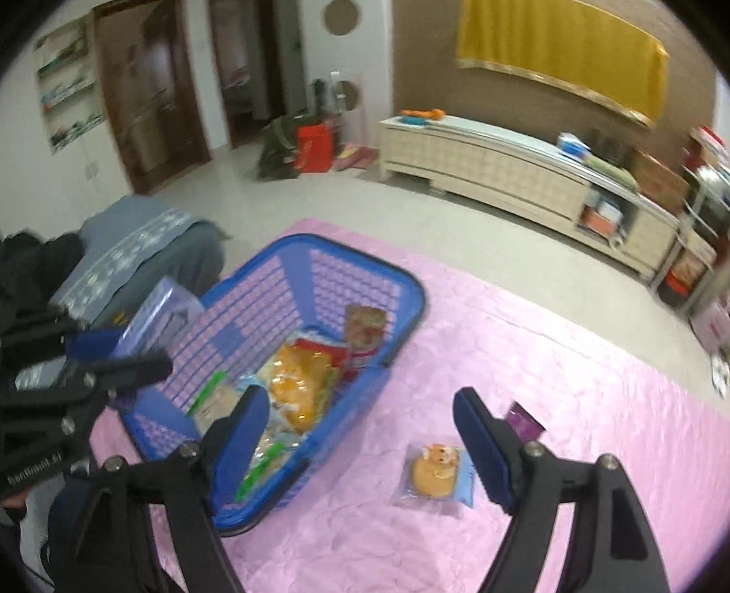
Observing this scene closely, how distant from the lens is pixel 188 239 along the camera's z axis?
23.30 inches

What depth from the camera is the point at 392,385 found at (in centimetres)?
31.5

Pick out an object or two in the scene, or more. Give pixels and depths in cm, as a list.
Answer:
- bun packet (433,475): 22.5 cm
- pink cloth (574,394): 28.4 cm

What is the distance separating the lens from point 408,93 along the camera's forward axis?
1.47 metres

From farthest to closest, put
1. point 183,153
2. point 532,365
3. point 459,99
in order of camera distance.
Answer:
point 183,153, point 459,99, point 532,365

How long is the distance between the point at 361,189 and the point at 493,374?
4.644ft

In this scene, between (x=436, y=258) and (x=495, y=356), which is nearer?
(x=495, y=356)

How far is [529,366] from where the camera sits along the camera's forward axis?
1.047 feet

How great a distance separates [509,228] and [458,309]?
3.629 feet

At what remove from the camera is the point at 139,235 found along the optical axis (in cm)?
59.2

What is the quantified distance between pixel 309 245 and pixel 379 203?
3.965 ft

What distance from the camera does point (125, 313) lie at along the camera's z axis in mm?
467

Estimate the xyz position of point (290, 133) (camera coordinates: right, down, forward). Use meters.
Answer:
(-0.443, -0.995, 1.532)

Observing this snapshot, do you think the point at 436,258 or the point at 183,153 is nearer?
the point at 436,258

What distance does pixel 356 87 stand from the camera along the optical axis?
5.054 ft

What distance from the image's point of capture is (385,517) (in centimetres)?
21.3

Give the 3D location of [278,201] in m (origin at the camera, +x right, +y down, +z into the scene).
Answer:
(-0.475, -0.527, 1.507)

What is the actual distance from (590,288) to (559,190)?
1.559ft
